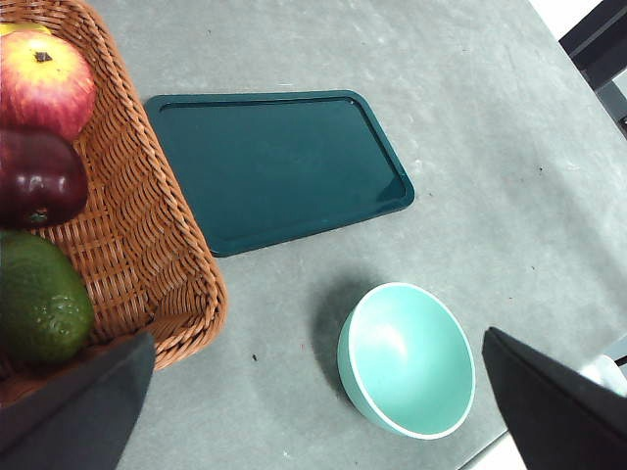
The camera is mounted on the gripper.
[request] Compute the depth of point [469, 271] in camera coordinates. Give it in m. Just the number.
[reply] 0.504
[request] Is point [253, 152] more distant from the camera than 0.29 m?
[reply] yep
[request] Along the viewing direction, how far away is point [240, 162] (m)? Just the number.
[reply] 0.420
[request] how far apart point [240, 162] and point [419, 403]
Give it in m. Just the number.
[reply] 0.267
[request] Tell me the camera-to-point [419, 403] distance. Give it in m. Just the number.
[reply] 0.372
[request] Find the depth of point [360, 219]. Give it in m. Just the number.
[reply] 0.456
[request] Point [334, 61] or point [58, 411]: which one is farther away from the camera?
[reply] point [334, 61]
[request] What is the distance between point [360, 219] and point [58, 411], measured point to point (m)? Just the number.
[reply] 0.386
